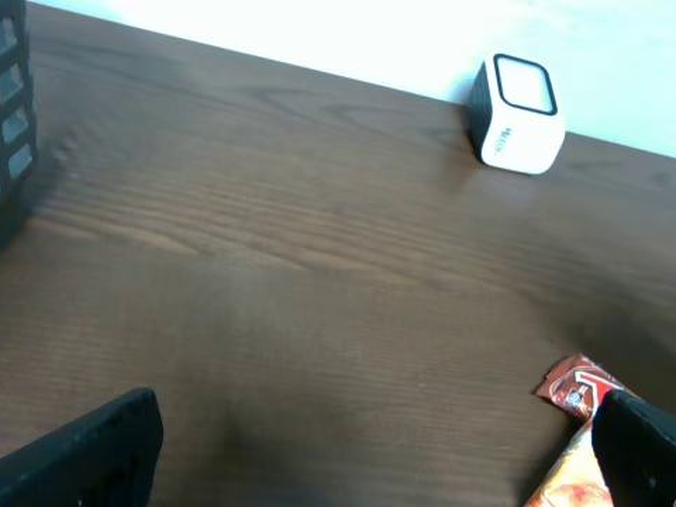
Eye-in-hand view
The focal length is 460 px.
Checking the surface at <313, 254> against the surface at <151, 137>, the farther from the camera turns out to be the surface at <151, 137>.
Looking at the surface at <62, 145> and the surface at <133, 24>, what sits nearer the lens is the surface at <62, 145>.
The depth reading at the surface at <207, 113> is 448 millimetres.
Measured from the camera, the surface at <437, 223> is 399 millimetres away.
